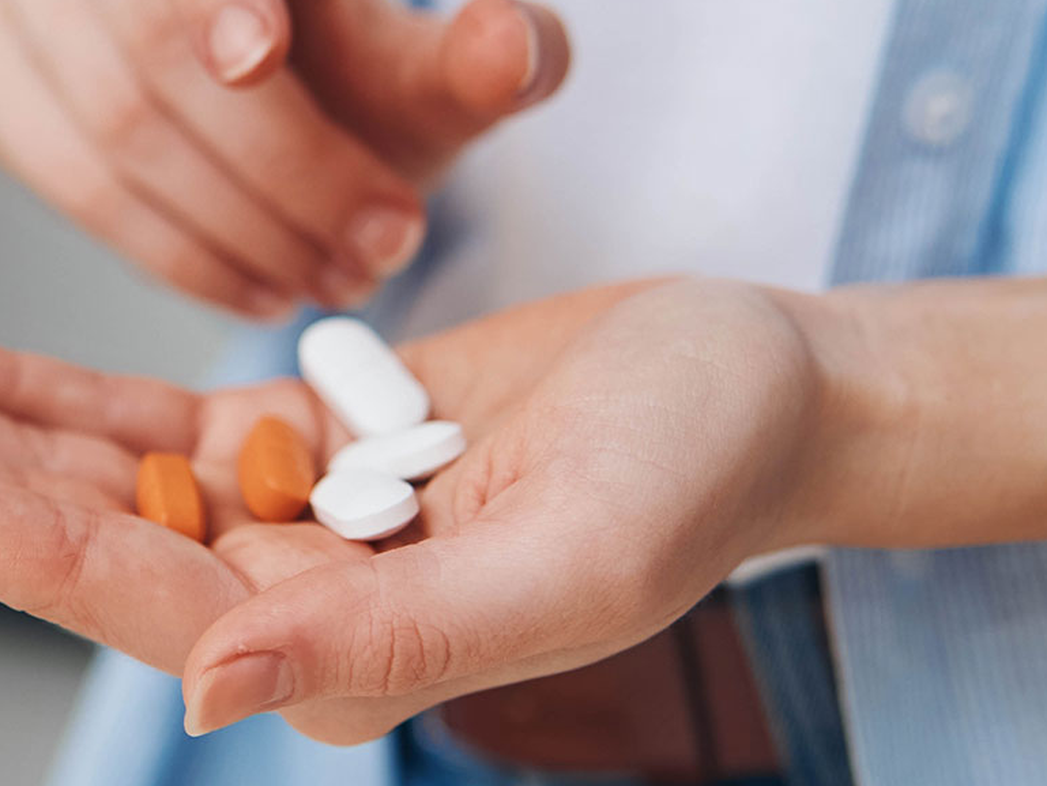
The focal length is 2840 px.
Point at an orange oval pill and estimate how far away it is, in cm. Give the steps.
Location: (277, 472)
Opposite edges: (271, 417), (279, 523)
Apparent span = sqrt((279 - 271)^2 + (523 - 417)^2) = 106 px
Actual span ≈ 1.4 cm
Depth = focal length * actual span / apparent span = 2840 * 1.4 / 106 = 37.5 cm
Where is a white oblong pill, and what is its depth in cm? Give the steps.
Location: (360, 376)
Opposite edges: (305, 330), (414, 425)
Apparent span = sqrt((414 - 305)^2 + (425 - 330)^2) = 145 px
Actual span ≈ 2.1 cm
Depth = focal length * actual span / apparent span = 2840 * 2.1 / 145 = 41.1 cm
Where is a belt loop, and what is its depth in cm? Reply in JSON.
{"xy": [801, 695], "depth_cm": 43.1}
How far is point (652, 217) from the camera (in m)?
0.458
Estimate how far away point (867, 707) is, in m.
0.407
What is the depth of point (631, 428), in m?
0.323
